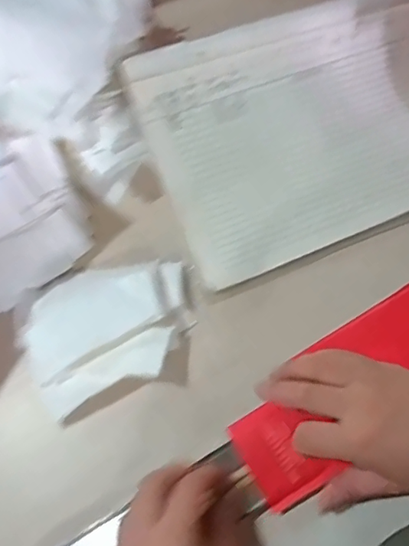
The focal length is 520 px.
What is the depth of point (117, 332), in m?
0.412
